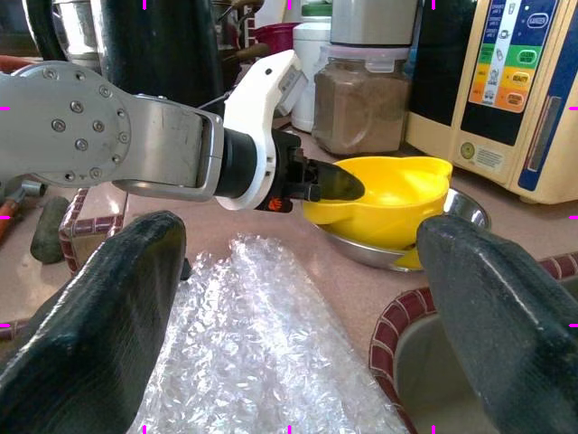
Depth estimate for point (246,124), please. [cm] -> 24.9
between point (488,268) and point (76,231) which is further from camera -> point (76,231)
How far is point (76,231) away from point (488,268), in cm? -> 37.0
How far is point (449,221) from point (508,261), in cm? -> 2.4
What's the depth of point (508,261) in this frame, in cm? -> 6.6
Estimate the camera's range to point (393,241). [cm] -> 27.4
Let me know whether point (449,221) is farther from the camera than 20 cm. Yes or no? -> No.
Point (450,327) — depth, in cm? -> 8.3
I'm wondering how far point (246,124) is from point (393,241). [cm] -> 14.0
